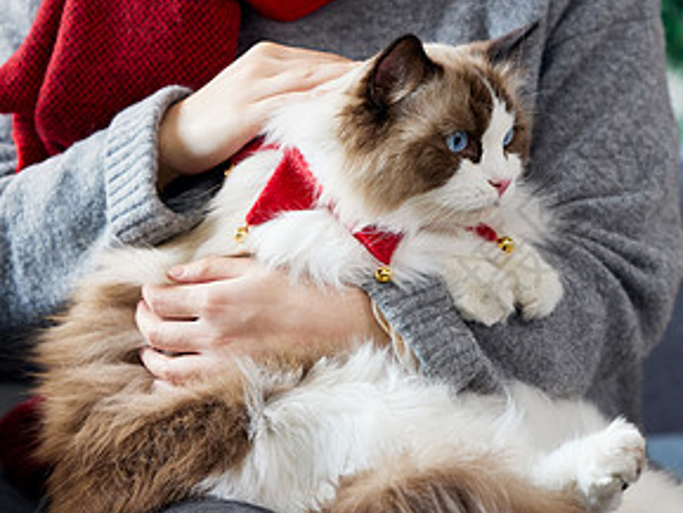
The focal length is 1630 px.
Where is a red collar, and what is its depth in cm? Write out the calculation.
Position in the image: (308, 197)
Edges: (232, 164), (509, 251)
Size in pixels = sqrt((509 - 232)^2 + (251 - 164)^2) = 290 px
Real size: about 16.7 cm
Depth = focal length * real size / size in pixels = 1630 * 16.7 / 290 = 93.9 cm
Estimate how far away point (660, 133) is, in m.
1.09
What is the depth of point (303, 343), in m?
0.92
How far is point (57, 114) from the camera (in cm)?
103.5
